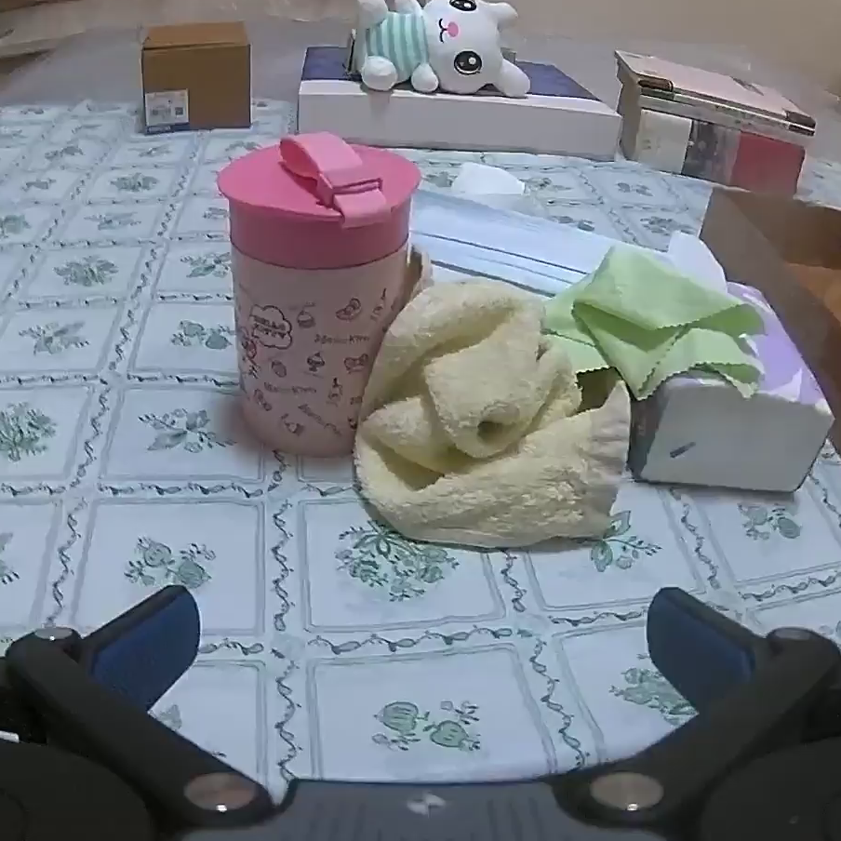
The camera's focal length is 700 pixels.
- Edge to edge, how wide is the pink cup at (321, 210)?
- 78 mm
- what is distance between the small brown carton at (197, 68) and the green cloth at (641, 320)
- 585 mm
